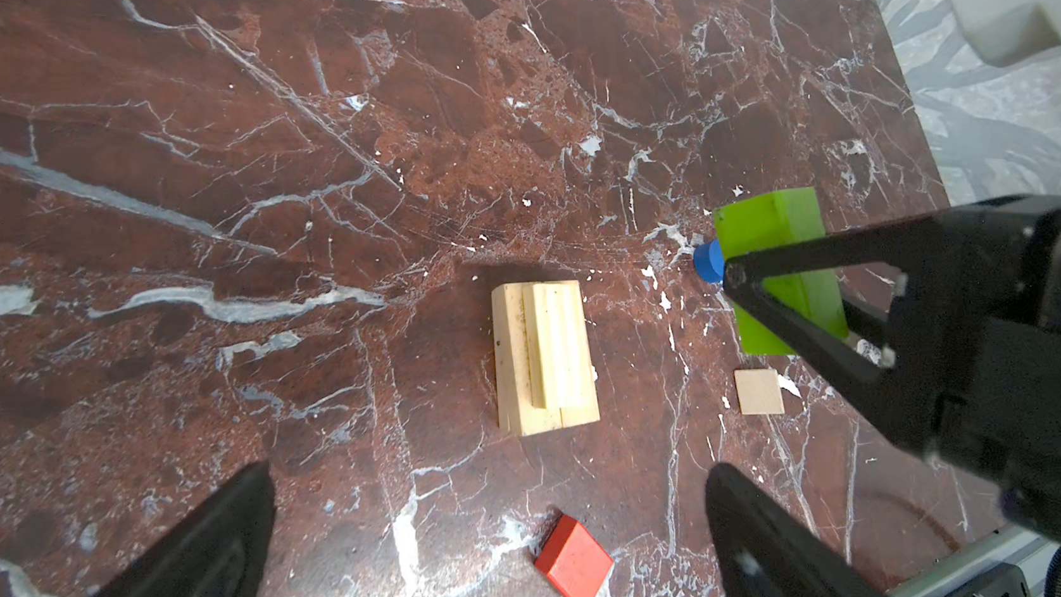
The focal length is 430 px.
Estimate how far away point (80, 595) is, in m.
0.17
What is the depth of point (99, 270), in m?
0.19
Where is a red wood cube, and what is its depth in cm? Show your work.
Location: (574, 561)
Endpoints: (553, 584), (597, 543)
Size in the image = sqrt((597 - 553)^2 + (584 - 543)^2) = 60 px
Real size ≈ 3.1 cm
Distance from the camera = focal length * real size / size in the image = 430 * 3.1 / 60 = 22.2 cm
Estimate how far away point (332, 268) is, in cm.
23.3
